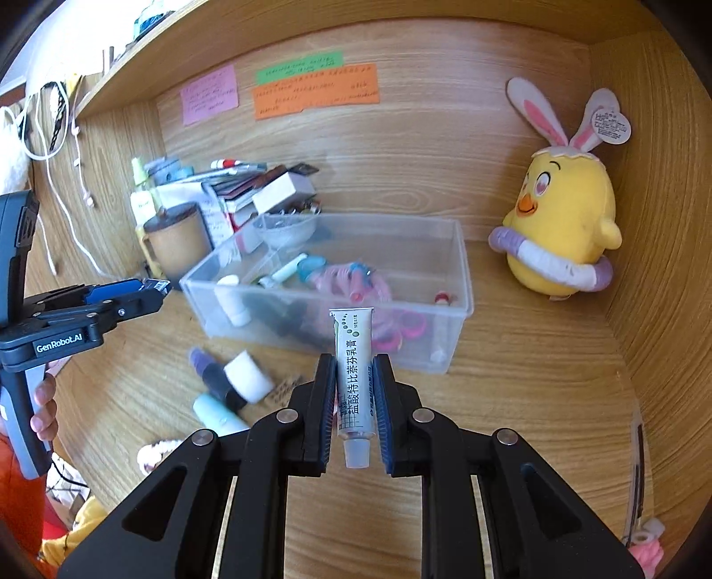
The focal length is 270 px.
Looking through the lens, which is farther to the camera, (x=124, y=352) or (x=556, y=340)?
(x=124, y=352)

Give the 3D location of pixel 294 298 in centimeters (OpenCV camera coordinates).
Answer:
(-4.2, 0.2, 20.4)

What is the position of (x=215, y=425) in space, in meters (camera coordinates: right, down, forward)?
(-0.105, 0.100, 0.179)

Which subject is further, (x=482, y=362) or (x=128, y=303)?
(x=482, y=362)

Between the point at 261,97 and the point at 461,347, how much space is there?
45.7 cm

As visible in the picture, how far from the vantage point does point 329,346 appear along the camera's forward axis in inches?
9.23

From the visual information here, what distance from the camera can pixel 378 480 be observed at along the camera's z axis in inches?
5.97

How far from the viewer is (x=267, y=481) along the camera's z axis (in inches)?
1.94

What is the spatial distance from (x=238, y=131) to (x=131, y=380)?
16.58 inches

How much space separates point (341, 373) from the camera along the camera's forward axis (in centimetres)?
10.8

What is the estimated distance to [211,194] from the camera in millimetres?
341

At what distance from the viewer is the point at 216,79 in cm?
33.0

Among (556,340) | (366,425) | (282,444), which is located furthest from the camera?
(556,340)

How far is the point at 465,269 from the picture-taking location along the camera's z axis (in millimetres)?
208

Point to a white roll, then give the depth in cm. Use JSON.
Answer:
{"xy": [248, 377], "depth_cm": 19.1}

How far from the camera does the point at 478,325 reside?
0.256 metres

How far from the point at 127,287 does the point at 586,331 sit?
46.2cm

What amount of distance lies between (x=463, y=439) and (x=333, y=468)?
13.0cm

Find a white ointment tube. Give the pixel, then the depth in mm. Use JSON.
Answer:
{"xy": [353, 379], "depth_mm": 107}
